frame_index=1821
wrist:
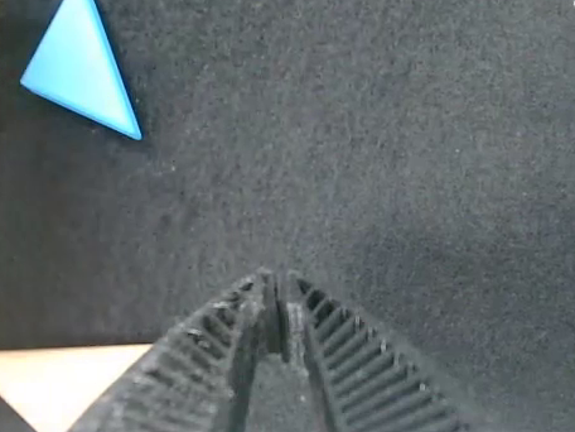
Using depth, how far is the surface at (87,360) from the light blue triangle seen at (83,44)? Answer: ~0.084 m
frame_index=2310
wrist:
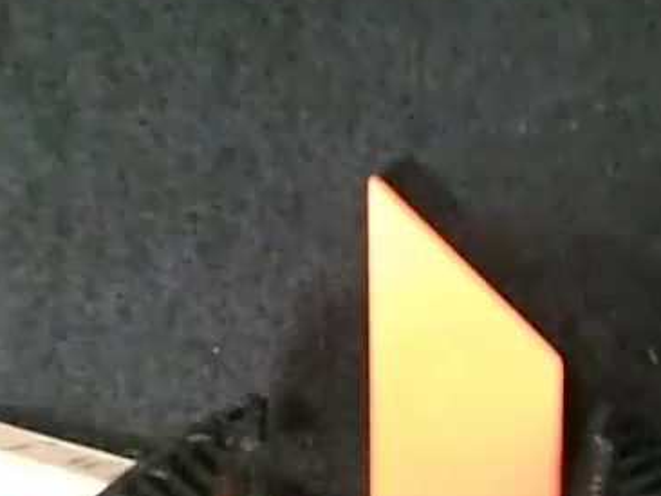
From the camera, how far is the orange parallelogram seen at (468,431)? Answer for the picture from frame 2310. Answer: About 0.116 m from the camera.
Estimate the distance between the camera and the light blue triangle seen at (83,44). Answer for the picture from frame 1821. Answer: It's roughly 0.158 m from the lens.
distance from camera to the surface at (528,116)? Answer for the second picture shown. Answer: It's 0.110 m away.
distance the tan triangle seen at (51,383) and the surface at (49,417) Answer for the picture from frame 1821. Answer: roughly 0.009 m
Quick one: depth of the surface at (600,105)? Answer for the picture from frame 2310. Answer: Maybe 0.109 m.
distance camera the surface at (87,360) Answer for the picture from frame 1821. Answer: The camera is 0.156 m from the surface at (87,360).
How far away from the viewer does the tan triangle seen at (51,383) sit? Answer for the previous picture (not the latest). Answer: Maybe 0.155 m.
